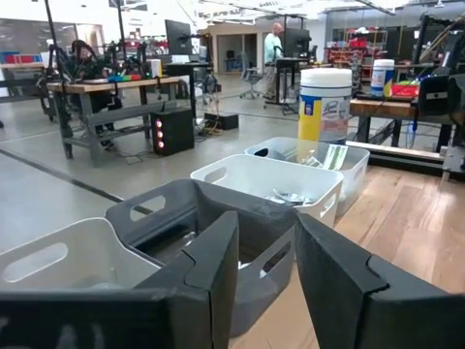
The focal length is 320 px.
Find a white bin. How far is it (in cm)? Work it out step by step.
Location: (254, 174)
Edges: (221, 160), (337, 200)
Span in pixels = √((337 − 221)² + (200 − 160)²) = 123 px
Real span ≈ 20.1 cm
Depth = focal length × real span / span in pixels = 320 × 20.1 / 123 = 52.3 cm
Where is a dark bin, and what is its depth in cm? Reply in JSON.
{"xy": [155, 236], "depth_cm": 42.2}
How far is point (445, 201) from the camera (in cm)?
53.9
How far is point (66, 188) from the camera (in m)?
2.762
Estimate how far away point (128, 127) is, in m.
3.794
